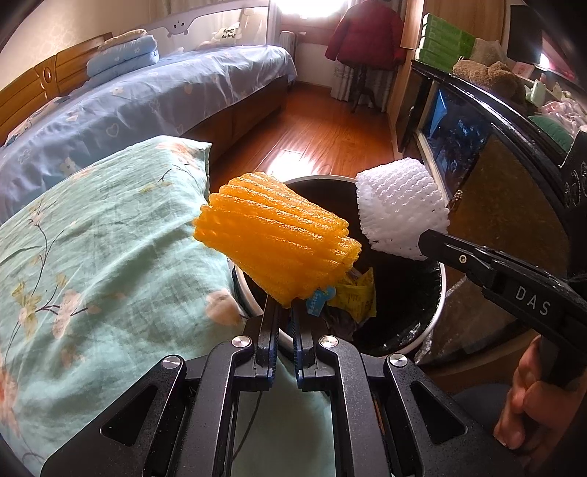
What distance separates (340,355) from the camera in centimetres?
6.9

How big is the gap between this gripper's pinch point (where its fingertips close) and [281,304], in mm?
28

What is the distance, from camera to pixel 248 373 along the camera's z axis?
67 mm

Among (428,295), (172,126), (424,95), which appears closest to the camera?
(428,295)

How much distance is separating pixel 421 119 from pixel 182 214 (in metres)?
1.075

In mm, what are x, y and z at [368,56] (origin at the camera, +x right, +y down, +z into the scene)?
(688, -1491, 1272)

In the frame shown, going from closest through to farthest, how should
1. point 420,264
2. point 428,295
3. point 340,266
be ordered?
point 340,266, point 428,295, point 420,264

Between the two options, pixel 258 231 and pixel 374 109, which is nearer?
pixel 258 231

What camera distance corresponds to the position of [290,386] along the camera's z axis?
0.358ft

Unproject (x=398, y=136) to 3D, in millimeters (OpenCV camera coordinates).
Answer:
(655, -595, 1063)

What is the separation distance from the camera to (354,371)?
6.1 cm

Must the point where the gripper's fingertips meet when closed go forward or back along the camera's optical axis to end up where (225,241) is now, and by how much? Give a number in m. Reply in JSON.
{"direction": "back", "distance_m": 0.027}

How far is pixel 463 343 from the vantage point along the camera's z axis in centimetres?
28.7

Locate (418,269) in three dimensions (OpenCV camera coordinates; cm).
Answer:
(14.7, 3.1, 21.3)

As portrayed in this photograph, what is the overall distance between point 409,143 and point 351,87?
1300 mm

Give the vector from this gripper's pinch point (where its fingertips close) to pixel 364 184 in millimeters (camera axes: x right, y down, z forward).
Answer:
(60, -77, 25)

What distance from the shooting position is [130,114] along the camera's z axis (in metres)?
0.414

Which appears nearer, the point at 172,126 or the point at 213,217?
the point at 213,217

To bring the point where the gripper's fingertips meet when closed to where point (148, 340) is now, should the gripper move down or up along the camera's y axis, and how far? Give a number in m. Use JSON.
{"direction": "down", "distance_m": 0.026}

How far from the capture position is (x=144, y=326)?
4.62 inches

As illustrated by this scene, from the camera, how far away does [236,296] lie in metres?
0.155

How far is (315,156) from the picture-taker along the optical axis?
1122 millimetres

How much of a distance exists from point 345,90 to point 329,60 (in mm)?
409

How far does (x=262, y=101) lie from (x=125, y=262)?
1.289 metres

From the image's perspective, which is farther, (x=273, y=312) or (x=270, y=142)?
(x=270, y=142)

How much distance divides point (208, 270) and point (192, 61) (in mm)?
866

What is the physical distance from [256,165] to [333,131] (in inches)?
25.96
